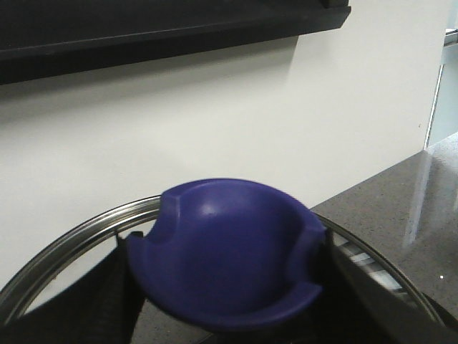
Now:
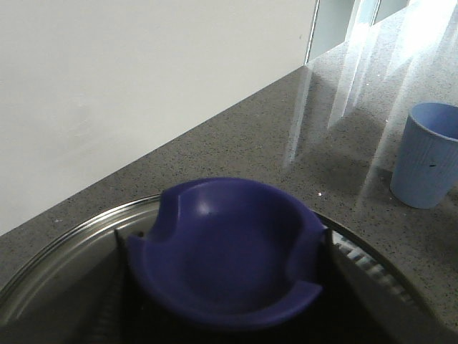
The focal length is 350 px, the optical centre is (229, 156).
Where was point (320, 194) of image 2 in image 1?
[441, 277]
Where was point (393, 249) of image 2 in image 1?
out of view
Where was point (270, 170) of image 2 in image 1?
[391, 249]
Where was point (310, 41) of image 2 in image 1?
[430, 127]
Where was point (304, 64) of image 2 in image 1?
[423, 149]
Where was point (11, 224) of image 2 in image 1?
hidden
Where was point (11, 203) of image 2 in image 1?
hidden
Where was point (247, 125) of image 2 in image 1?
[367, 205]
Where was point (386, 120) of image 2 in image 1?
out of view
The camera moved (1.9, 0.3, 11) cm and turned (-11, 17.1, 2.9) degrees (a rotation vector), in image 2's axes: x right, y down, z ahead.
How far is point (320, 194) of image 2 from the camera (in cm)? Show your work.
Same point in image 1: (441, 277)
Lens distortion: small
With the camera's turn undone = (441, 277) rotated by (11, -17.1, -2.9) degrees = (315, 189)
Disparity in x = 315 - 320 = -5 px, too small to triangulate
Estimated depth: about 41.5 cm
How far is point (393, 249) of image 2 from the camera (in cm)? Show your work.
Same point in image 1: out of view, so can't triangulate
Estimated depth: about 35.8 cm
